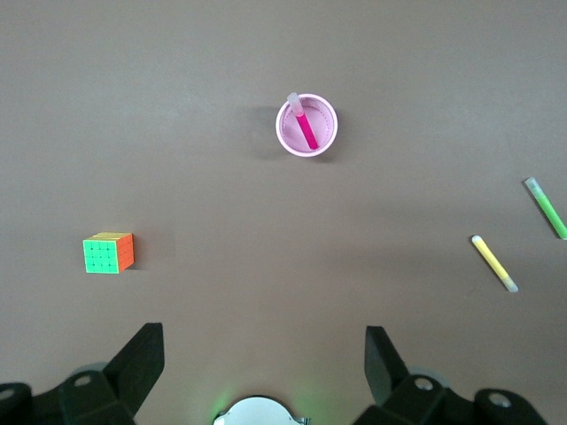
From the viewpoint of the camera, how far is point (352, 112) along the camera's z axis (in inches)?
23.15

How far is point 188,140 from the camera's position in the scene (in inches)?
23.93

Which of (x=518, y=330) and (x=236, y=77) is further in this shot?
(x=518, y=330)

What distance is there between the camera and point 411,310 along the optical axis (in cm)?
65.3

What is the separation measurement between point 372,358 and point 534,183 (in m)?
0.61

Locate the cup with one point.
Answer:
(322, 118)

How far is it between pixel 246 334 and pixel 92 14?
632 mm

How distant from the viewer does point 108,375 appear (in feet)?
0.37

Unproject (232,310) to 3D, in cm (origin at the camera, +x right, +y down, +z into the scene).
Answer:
(-10.4, 18.3, 66.8)

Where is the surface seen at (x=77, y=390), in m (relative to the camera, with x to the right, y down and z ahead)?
(-0.061, 0.051, 0.100)

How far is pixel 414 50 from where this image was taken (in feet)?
1.85

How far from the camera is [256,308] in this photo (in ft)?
2.18

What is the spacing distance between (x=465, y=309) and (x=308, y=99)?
0.49 m

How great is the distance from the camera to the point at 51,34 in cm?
58.0

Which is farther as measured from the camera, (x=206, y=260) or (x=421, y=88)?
(x=206, y=260)

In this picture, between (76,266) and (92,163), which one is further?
(76,266)

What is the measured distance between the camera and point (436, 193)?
0.61 meters

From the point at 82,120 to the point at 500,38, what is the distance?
72.3 cm
